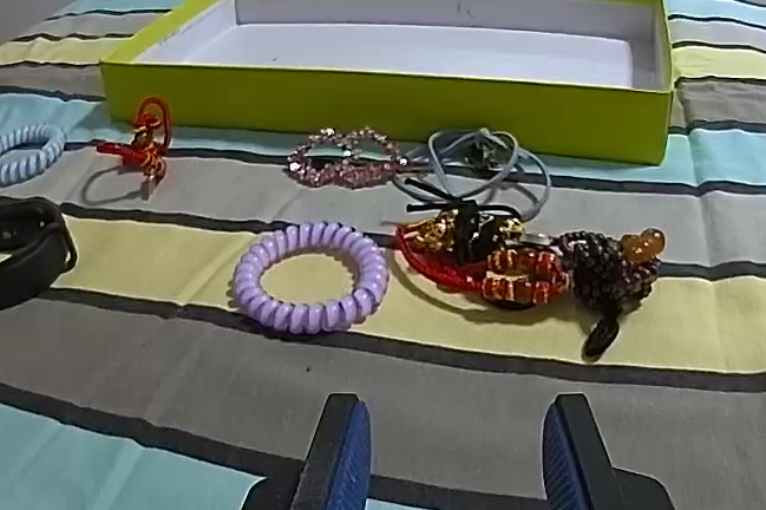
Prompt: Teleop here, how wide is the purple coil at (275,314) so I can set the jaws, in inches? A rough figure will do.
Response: I'd estimate 2 inches.

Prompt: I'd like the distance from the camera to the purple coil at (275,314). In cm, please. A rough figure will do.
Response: Estimated at 22 centimeters.

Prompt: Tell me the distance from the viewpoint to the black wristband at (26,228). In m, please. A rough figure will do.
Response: Looks like 0.26 meters.

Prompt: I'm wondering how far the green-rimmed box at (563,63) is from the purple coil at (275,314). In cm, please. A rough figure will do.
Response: 23 centimeters

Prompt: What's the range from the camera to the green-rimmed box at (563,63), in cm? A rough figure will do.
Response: 38 centimeters or so.

